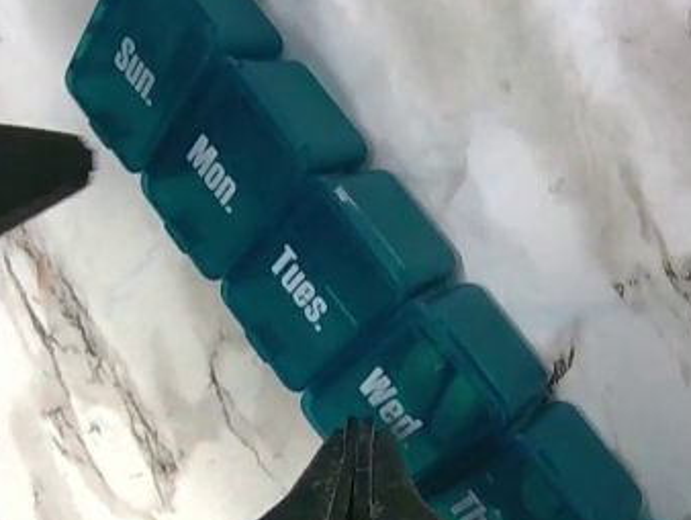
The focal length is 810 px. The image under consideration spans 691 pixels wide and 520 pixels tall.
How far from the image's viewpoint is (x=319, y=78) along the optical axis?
169mm

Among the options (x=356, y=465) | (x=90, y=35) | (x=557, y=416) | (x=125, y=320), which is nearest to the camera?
(x=356, y=465)

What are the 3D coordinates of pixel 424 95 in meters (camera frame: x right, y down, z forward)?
(0.015, -0.031, 0.156)

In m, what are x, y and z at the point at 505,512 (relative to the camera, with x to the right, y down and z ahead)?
(0.029, 0.045, 0.138)

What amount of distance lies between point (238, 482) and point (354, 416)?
0.080 m

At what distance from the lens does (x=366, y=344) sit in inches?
5.77

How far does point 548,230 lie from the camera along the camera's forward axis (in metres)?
0.147

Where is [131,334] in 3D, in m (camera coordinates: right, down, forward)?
(-0.059, 0.021, 0.225)

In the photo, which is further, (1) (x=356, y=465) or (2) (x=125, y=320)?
(2) (x=125, y=320)

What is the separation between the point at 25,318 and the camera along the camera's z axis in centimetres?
25.5

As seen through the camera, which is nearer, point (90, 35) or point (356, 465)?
point (356, 465)

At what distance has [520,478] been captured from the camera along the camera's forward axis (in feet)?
0.446

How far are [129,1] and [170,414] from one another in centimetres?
11.2

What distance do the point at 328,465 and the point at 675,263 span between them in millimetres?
68

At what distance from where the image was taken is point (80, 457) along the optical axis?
0.256 meters

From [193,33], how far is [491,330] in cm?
7.8

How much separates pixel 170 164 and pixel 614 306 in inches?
3.54

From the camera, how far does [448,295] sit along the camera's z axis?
14.7 centimetres

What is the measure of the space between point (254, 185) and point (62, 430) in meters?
0.146

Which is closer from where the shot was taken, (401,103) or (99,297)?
(401,103)

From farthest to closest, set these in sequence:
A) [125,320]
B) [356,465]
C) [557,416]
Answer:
[125,320]
[557,416]
[356,465]

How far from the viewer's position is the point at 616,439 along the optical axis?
0.147 m

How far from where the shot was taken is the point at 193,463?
22.3cm
